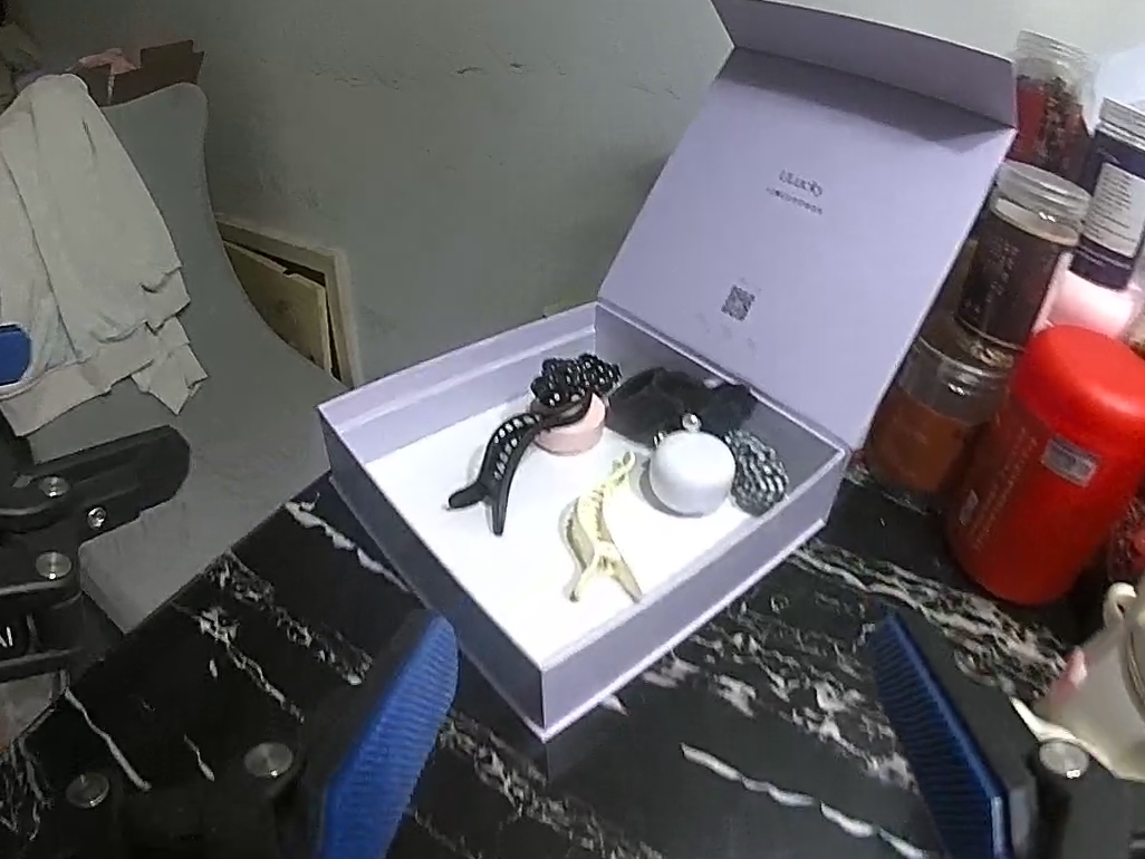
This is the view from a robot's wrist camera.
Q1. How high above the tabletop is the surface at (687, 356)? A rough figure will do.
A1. about 6 centimeters

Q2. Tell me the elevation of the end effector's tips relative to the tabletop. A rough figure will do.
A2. about 19 centimeters

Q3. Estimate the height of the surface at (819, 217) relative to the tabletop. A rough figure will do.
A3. about 16 centimeters

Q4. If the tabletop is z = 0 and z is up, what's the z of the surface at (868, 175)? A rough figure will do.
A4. about 19 centimeters

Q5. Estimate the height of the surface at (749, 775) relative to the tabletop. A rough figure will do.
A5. about 0 centimeters

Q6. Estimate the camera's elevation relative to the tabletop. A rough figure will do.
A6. about 30 centimeters

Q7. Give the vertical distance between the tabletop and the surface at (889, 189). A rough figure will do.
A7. about 19 centimeters

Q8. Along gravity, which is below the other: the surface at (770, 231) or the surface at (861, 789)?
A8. the surface at (861, 789)

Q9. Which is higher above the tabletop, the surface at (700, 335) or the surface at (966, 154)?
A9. the surface at (966, 154)

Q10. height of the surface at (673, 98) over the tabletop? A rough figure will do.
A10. about 19 centimeters

